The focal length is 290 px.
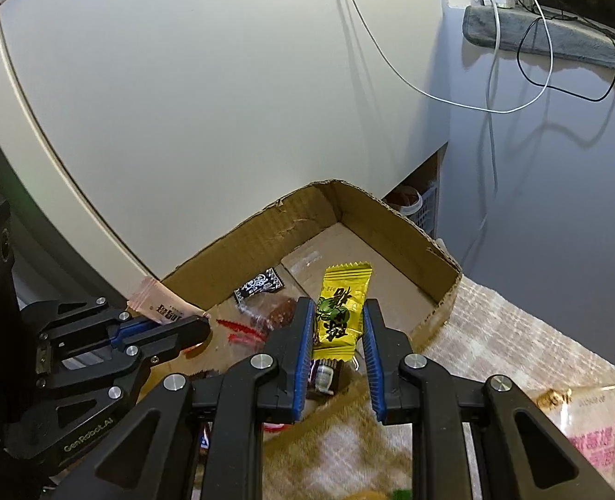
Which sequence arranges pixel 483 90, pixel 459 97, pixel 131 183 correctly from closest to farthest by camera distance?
pixel 131 183, pixel 483 90, pixel 459 97

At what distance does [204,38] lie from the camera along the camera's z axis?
0.199 m

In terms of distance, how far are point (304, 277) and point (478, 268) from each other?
70.2 centimetres

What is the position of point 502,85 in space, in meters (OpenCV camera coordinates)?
(0.356, -0.304, 0.370)

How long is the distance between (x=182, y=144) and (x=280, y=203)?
0.379ft

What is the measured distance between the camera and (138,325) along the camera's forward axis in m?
0.139

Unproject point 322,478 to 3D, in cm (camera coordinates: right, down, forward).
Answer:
(0.6, 16.7, 15.8)

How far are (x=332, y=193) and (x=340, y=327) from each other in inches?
7.42

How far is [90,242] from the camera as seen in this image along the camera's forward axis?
0.220 metres

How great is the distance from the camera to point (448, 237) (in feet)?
2.570

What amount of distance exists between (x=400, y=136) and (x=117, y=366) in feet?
1.646

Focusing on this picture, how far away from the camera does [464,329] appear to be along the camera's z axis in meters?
0.199

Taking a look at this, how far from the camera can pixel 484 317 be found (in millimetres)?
198

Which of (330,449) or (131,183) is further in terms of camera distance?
(131,183)

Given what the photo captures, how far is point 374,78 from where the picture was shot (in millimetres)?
350

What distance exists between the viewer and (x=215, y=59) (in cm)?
21.9

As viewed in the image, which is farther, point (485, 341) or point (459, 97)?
point (459, 97)
